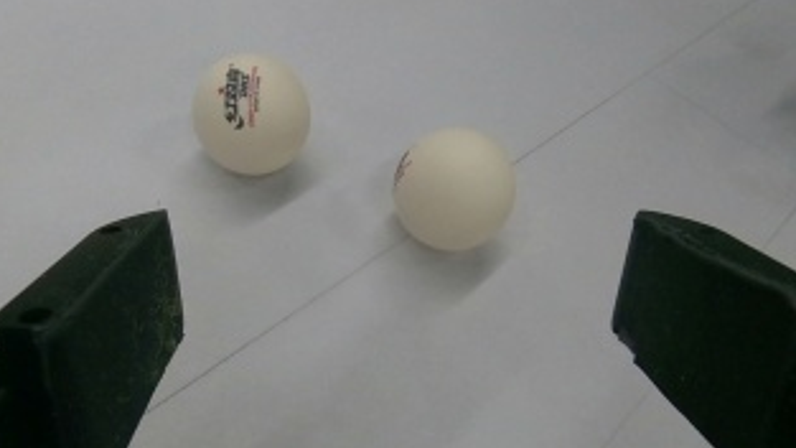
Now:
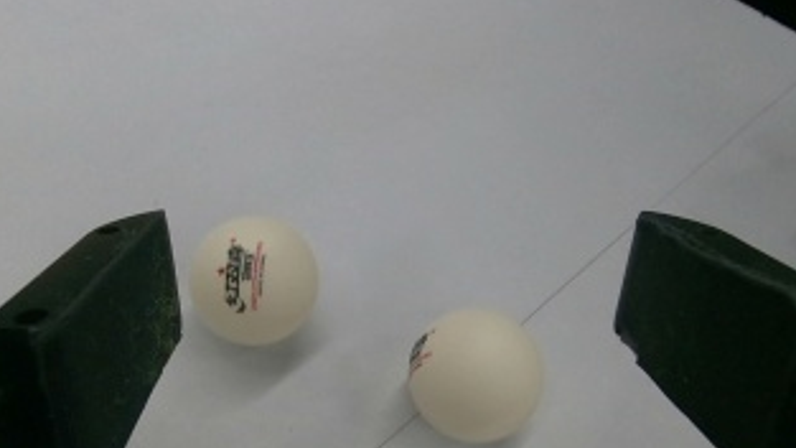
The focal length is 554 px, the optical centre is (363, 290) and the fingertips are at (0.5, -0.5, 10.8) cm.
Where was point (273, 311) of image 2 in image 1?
[269, 131]
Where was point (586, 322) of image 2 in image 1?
[565, 172]
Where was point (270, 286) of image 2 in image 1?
[266, 106]
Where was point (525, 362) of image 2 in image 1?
[498, 172]
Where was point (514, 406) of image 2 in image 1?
[490, 214]
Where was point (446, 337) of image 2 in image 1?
[426, 149]
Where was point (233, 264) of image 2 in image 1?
[232, 84]
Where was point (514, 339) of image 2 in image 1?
[489, 152]
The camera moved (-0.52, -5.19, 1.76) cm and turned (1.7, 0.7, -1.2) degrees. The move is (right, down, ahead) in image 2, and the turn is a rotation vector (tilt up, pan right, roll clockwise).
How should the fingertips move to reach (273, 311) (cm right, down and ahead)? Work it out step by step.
Same point in image 1: (269, 131)
Lens distortion: small
With the camera's turn undone = (269, 131) rotated by (-1.7, -0.7, 1.2) degrees = (266, 146)
Shift in y = 146 - 311 = -165 px
Pixels from centre = 146 - 290 = -144 px
Depth = (focal length * move down - pixels from centre * move ahead) / shift = (554 * (-5.19) - (-144) * 1.76) / (-165) = (-2875.26 - (-253.44)) / (-165) = -2621.82 / (-165) = 15.9 cm
Right of the camera = (x - centre x) * depth / focal length = (273 - 363) * 15.9 / 554 = -2.6 cm
Down from the camera = (y - centre y) * depth / focal length = (311 - 290) * 15.9 / 554 = 0.6 cm
From the fingertips = (right, down, depth) - fingertips = (-2.6, 0.6, 15.9) - (0.5, -0.5, 10.8) = (-3.1, 1.1, 5.1) cm
If I closed now, would that point be between the fingertips? no
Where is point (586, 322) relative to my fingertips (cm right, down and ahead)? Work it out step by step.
Same point in image 1: (565, 172)
Lens distortion: small
With the camera's turn undone = (565, 172) rotated by (-1.7, -0.7, 1.2) degrees = (558, 194)
Shift in y = 194 - 322 = -128 px
Pixels from centre = 194 - 290 = -96 px
Depth = (focal length * move down - pixels from centre * move ahead) / shift = (554 * (-5.19) - (-96) * 1.76) / (-128) = (-2875.26 - (-168.96)) / (-128) = -2706.3 / (-128) = 21.1 cm
Right of the camera = (x - centre x) * depth / focal length = (586 - 363) * 21.1 / 554 = 8.5 cm
Down from the camera = (y - centre y) * depth / focal length = (322 - 290) * 21.1 / 554 = 1.2 cm
From the fingertips = (right, down, depth) - fingertips = (8.5, 1.2, 21.1) - (0.5, -0.5, 10.8) = (8.0, 1.7, 10.3) cm
If I closed now, would that point be between the fingertips? no
